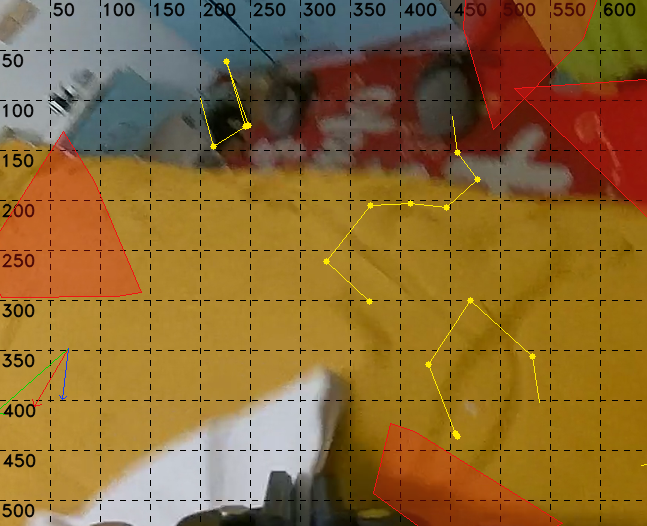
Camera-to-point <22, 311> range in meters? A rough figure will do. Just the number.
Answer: 0.6
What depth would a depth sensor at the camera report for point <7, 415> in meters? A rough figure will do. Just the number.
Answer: 0.5
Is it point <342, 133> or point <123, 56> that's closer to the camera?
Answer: point <342, 133>
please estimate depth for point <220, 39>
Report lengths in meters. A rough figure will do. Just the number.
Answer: 1.8
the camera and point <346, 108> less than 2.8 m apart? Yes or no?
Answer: Yes.
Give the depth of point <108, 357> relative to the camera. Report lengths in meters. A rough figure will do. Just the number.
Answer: 0.4
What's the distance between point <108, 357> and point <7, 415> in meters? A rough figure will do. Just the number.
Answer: 0.2
